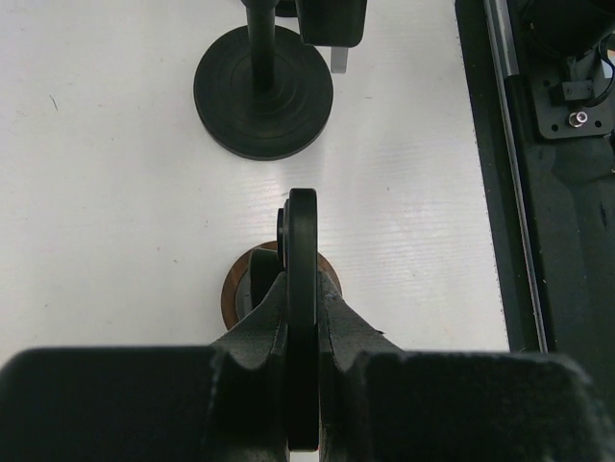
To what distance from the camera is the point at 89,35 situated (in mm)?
306

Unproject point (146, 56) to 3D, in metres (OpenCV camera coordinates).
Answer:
(-0.135, -0.149, 0.308)

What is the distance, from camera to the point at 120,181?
0.296 metres

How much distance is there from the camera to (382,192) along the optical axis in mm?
313

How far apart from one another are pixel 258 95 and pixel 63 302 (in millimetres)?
217

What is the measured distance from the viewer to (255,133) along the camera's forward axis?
0.973ft

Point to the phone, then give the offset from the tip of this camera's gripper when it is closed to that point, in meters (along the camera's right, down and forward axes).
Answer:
(303, 261), offset (0.000, -0.011, -0.049)

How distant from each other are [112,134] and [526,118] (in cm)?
34.8

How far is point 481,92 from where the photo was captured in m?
0.331

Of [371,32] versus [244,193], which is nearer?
[244,193]

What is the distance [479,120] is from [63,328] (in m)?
0.378

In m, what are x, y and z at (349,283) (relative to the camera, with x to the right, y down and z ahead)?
(0.032, 0.037, 0.303)

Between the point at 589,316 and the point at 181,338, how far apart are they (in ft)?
1.099

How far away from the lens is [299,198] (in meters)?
0.105

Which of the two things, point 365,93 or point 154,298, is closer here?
point 154,298

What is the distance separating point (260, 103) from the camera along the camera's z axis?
29.5 cm

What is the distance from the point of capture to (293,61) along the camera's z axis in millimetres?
301
